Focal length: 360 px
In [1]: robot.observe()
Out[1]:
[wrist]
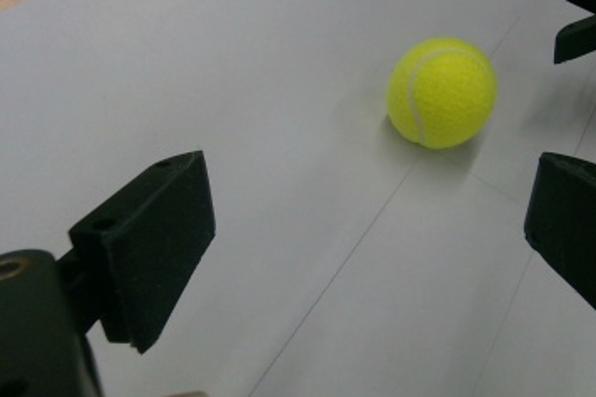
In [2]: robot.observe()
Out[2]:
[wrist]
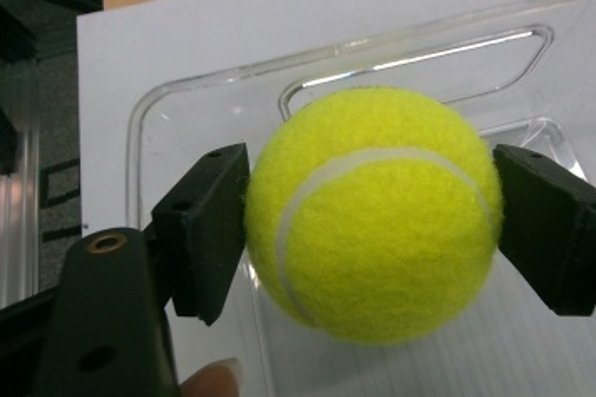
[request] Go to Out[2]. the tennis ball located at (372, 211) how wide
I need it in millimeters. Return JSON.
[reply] {"answer_mm": 67}
